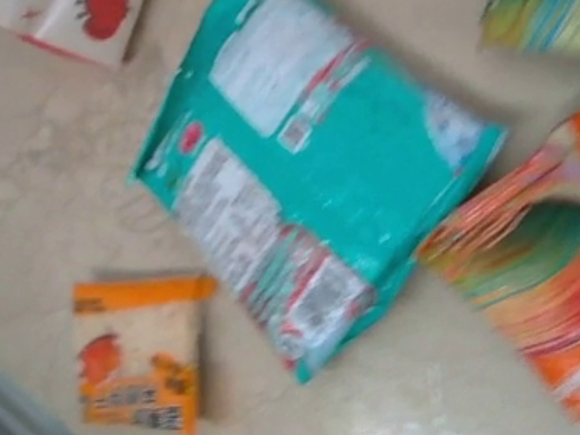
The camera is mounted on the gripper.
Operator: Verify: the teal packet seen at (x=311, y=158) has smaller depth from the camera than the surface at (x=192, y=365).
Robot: Yep.
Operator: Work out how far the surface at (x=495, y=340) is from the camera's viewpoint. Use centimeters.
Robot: 25.5
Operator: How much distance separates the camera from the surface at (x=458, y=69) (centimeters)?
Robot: 26.7
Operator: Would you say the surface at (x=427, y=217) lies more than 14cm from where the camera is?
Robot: Yep.
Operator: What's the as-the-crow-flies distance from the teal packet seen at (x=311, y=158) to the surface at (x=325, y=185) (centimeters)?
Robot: 1.3
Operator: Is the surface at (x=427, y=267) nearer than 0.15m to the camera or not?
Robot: Nope.
